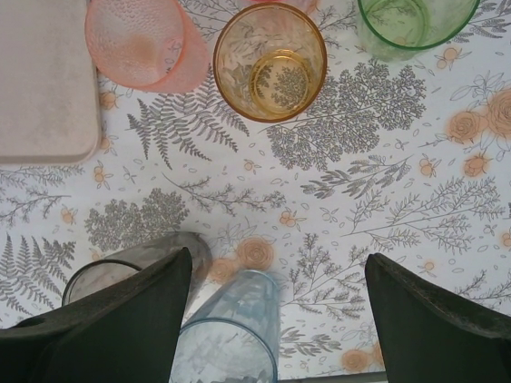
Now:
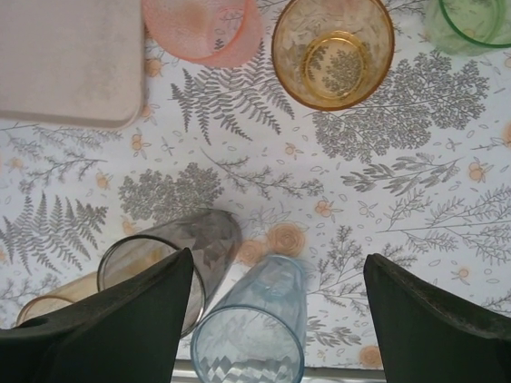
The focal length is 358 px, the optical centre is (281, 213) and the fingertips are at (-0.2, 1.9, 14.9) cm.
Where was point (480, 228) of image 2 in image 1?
[438, 220]
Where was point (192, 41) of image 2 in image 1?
[142, 71]
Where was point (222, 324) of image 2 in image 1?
[197, 344]
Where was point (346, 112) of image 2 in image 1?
[297, 124]
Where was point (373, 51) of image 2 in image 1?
[313, 64]
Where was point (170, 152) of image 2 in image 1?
[132, 181]
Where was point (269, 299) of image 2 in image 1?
[237, 310]
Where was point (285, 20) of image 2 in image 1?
[224, 43]
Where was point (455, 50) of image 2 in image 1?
[389, 57]
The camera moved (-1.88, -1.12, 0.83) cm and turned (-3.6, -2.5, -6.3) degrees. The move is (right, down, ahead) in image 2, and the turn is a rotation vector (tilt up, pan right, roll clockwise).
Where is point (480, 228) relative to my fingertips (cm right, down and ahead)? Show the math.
Match in image 1: (438, 220)
Lens distortion: small
Corrected for the turn = (438, 220) rotated by (3.6, 2.5, 6.3) degrees = (456, 216)
Disparity in x = 456 - 480 = -24 px
Pixels from centre = 456 - 281 = 175 px
Depth = (focal length * move right - pixels from centre * move ahead) / disparity = (358 * (-1.88) - 175 * 0.83) / (-24) = (-673.04 - 145.25) / (-24) = -818.29 / (-24) = 34.1 cm
Right of the camera: about 19.2 cm
Down from the camera: about 1.4 cm
Offset = (right, down, depth) - fingertips = (19.2, 1.4, 34.1) - (-0.2, 1.9, 14.9) = (19.4, -0.5, 19.2) cm
Would the fingertips close on that exact spot? no
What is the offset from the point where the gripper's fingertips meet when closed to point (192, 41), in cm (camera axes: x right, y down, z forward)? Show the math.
Match in image 1: (142, 71)
Lens distortion: small
Corrected for the turn = (142, 71) rotated by (3.6, 2.5, 6.3) degrees = (174, 33)
Disparity in x = 174 - 192 = -18 px
Pixels from centre = 174 - 281 = -107 px
Depth = (focal length * move right - pixels from centre * move ahead) / disparity = (358 * (-1.88) - (-107) * 0.83) / (-18) = (-673.04 - (-88.81)) / (-18) = -584.23 / (-18) = 32.5 cm
Right of the camera = (x - centre x) * depth / focal length = (192 - 281) * 32.5 / 358 = -8.1 cm
Down from the camera = (y - centre y) * depth / focal length = (41 - 213) * 32.5 / 358 = -15.6 cm
Offset = (right, down, depth) - fingertips = (-8.1, -15.6, 32.5) - (-0.2, 1.9, 14.9) = (-7.9, -17.5, 17.6) cm
Would the fingertips close on that exact spot? no
